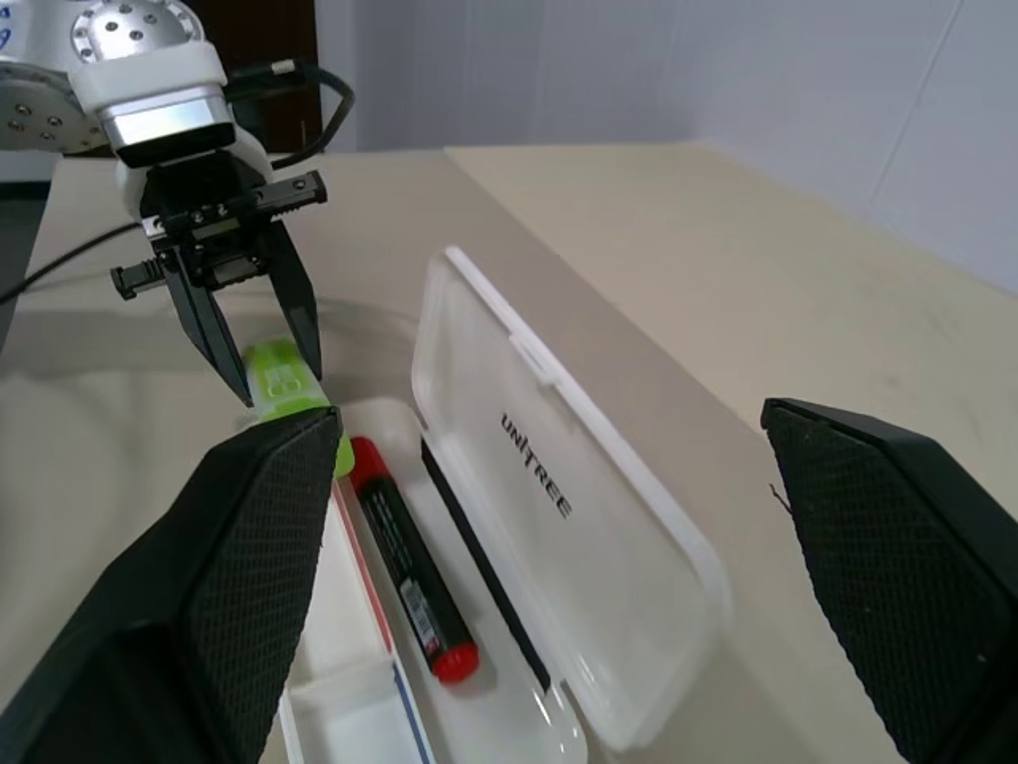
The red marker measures 1.5 cm across.
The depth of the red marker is 22.3 cm.
